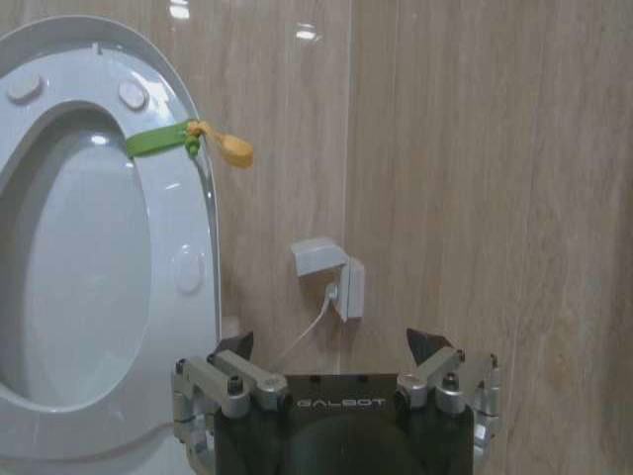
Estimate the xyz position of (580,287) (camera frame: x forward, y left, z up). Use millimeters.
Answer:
(272, -220, -30)

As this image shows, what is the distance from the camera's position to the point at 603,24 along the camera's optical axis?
25.8 centimetres

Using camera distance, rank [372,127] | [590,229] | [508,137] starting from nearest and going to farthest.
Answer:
1. [590,229]
2. [508,137]
3. [372,127]

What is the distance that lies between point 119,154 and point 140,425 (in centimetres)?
28.0

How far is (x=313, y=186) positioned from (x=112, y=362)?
0.483 meters

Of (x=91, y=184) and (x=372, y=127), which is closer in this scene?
(x=91, y=184)

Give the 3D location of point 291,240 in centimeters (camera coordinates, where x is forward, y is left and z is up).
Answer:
(75.9, 7.2, 0.1)

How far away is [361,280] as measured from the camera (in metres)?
0.706

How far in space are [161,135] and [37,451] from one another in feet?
0.998

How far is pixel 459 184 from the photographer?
425mm

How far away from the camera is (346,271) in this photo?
70.2cm

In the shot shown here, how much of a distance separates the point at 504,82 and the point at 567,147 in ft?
0.323

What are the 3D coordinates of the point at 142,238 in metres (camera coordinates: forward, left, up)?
(0.451, 0.253, 0.003)

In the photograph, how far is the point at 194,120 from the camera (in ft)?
1.457

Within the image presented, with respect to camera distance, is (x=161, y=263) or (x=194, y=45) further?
(x=194, y=45)

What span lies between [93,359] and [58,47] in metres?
0.344

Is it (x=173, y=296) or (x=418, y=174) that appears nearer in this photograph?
(x=173, y=296)

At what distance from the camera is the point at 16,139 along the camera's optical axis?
0.402 meters

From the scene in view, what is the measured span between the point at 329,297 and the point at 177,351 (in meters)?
0.434

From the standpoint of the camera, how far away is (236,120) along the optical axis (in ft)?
2.401

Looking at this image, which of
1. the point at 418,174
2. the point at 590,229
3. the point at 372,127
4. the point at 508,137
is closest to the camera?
the point at 590,229

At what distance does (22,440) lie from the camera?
0.335 m

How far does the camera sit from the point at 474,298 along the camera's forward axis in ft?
1.299
